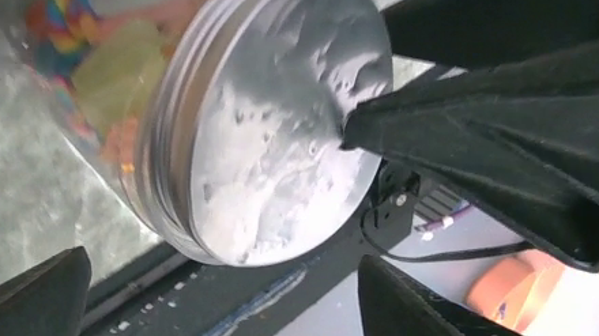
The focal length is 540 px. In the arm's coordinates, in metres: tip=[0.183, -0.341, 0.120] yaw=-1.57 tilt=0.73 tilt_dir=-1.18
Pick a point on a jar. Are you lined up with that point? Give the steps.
Jar: pixel (203, 79)
Going straight down, the gripper lands at: (220, 261)
Gap right in the picture ≈ 0.002 m
Gap up in the picture ≈ 0.051 m
Picture right, in the arm's axes = (cos(yaw), sin(yaw)) = (cos(-1.57), sin(-1.57)) = (0.001, -1.000)
Picture up, in the arm's axes = (-sin(yaw), cos(yaw)) = (1.000, 0.001)
Move = gap right × picture right + gap up × picture up = 0.002 × (0.001, -1.000) + 0.051 × (1.000, 0.001) = (0.051, -0.002) m
New position = tip + move = (0.183, -0.341) + (0.051, -0.002) = (0.234, -0.343) m
Length of the move = √(0.051² + (-0.002)²) = 0.051 m
Lined up (within 0.02 m)? 0.051 ≥ 0.02, so no
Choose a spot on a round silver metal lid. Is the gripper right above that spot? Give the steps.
Round silver metal lid: pixel (268, 184)
Going straight down, the gripper lands at: (220, 261)
Gap right in the picture ≈ 0.015 m
Gap up in the picture ≈ 0.021 m
Picture right, in the arm's axes = (cos(yaw), sin(yaw)) = (cos(-1.57), sin(-1.57)) = (0.001, -1.000)
Picture up, in the arm's axes = (-sin(yaw), cos(yaw)) = (1.000, 0.001)
Move = gap right × picture right + gap up × picture up = 0.015 × (0.001, -1.000) + 0.021 × (1.000, 0.001) = (0.021, -0.015) m
New position = tip + move = (0.183, -0.341) + (0.021, -0.015) = (0.204, -0.356) m
Length of the move = √(0.021² + (-0.015)²) = 0.026 m
Lined up (within 0.02 m)? 0.026 ≥ 0.02, so no
